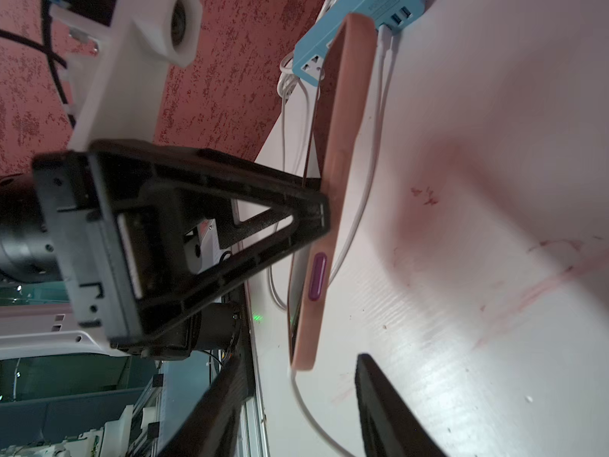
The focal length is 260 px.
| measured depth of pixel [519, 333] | 14 cm |
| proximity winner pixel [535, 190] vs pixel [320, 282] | pixel [320, 282] |
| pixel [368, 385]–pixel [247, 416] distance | 33 cm |
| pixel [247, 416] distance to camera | 33 cm |
